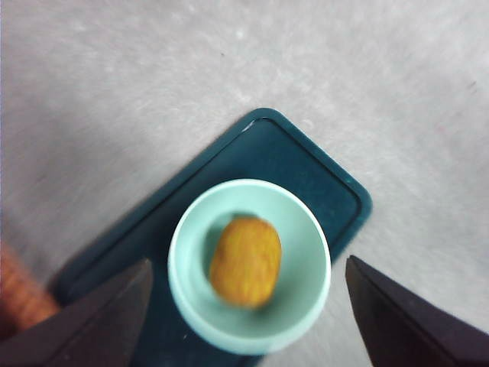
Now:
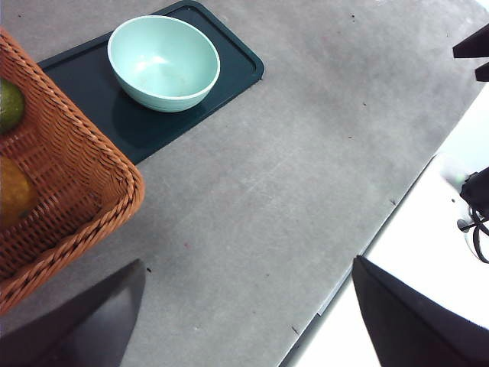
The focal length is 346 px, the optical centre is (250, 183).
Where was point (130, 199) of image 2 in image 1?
out of view
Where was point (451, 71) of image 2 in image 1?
out of view
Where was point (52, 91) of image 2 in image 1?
out of view
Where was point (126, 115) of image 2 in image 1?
hidden
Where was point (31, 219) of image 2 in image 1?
out of view
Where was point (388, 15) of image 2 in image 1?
out of view
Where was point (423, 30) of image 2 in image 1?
out of view
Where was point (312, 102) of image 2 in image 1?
[441, 242]
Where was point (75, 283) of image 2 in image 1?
out of view
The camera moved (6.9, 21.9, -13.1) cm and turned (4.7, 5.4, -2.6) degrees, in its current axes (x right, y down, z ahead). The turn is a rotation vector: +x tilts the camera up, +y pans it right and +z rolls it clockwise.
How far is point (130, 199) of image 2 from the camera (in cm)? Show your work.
Same point in image 1: out of view, so can't triangulate
Depth ≈ 30.3 cm
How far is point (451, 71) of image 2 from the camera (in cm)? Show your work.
Same point in image 1: out of view, so can't triangulate
Depth ≈ 63.7 cm
